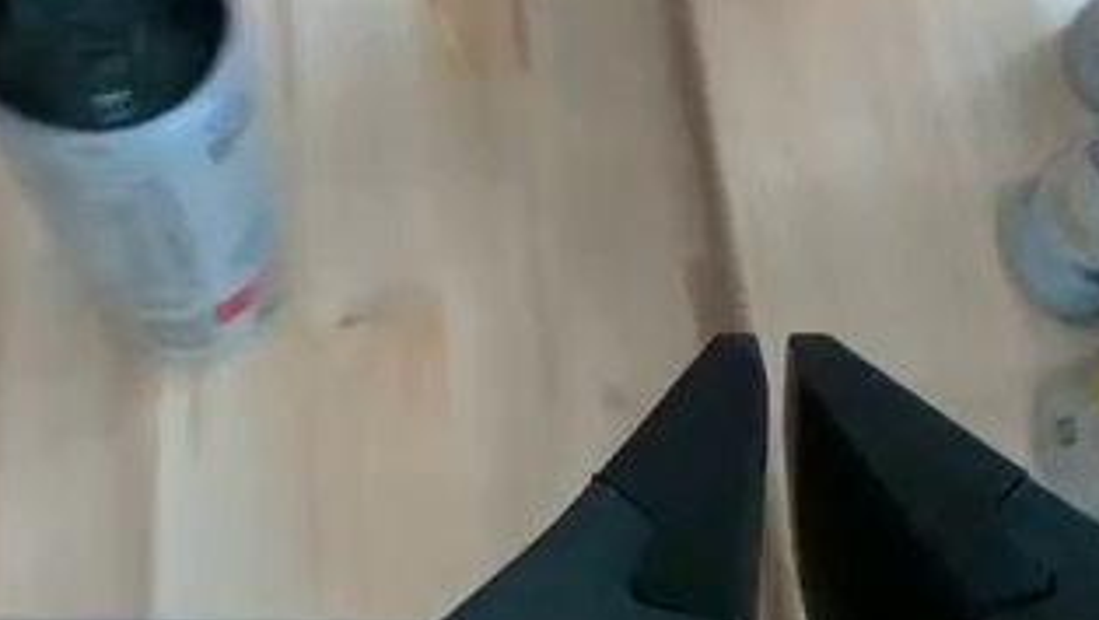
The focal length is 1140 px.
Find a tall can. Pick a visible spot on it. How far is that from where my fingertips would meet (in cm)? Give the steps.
Where the fingertips would meet: pixel (798, 392), depth ≈ 10.9 cm
Tall can: pixel (99, 33), depth ≈ 23.6 cm
Ahead = object depth - fingertip depth = 23.6 - 10.9 = 12.7 cm
Right of the fingertips ≈ -13.3 cm
Down from the fingertips ≈ -5.3 cm
Distance = √(ahead² + right² + down²) = √(12.7² + (-13.3)² + (-5.3)²) = 19.1 cm
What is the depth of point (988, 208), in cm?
40.3
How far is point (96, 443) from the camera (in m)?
0.34
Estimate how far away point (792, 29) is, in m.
0.42
